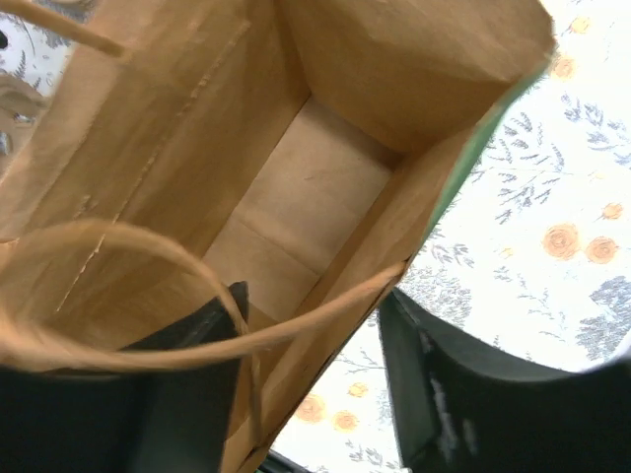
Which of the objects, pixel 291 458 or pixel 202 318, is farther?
pixel 291 458

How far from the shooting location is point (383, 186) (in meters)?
0.369

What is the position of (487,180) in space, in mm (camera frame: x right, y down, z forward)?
(163, -57, 367)

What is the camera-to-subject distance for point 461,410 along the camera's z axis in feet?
0.212

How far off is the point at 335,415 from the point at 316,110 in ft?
1.018

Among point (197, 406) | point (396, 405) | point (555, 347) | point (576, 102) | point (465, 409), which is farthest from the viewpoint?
point (555, 347)

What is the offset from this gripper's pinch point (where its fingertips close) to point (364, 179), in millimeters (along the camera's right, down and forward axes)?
(48, -77, 221)

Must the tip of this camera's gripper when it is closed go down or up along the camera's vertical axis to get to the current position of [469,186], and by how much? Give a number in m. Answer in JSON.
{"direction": "up", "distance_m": 0.071}

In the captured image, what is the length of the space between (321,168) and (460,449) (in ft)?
1.058

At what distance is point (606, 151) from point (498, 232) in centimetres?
12.3

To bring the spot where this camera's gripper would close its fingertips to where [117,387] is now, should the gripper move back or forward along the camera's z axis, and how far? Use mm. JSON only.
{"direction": "back", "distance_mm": 96}

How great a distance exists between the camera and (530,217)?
370mm

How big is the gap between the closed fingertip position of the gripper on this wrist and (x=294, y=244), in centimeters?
23.4

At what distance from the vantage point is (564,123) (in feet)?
1.170

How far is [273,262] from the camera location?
1.263 ft

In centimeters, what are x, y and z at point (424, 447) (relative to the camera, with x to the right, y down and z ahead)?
(2.5, 4.7, 8.7)

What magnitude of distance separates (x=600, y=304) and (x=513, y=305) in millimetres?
86

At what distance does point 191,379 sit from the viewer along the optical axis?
0.084 metres

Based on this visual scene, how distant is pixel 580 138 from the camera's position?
358 mm

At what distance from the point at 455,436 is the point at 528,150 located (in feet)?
1.189

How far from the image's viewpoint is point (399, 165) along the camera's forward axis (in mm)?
361

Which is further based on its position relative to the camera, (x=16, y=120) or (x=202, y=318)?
(x=16, y=120)

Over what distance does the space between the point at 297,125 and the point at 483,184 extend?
186 mm

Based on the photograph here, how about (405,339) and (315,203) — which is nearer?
(405,339)

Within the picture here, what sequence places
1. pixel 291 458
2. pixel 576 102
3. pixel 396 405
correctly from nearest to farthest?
pixel 396 405 → pixel 576 102 → pixel 291 458

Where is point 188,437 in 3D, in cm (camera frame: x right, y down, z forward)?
(-2.7, 4.2, 8.3)

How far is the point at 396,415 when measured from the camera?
0.117 metres
